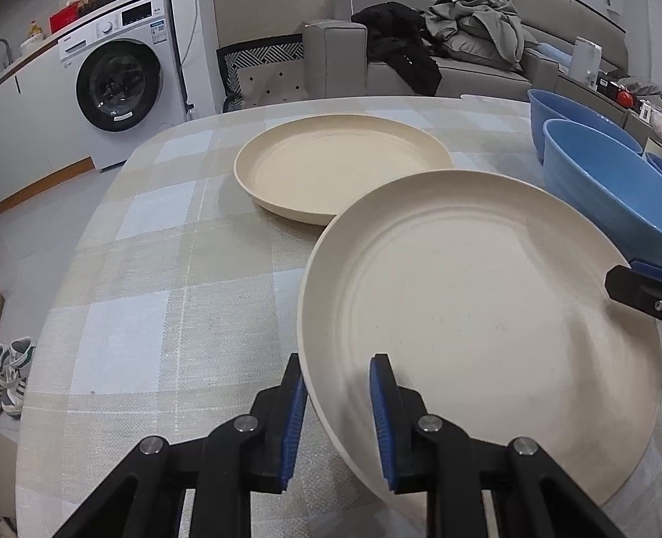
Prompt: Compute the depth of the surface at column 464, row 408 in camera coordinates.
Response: Its depth is about 14 centimetres.

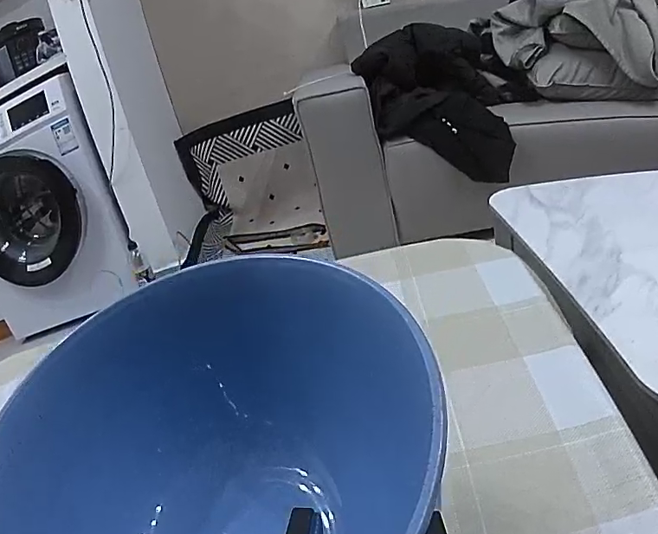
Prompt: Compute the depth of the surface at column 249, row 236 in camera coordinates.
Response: Its depth is about 216 centimetres.

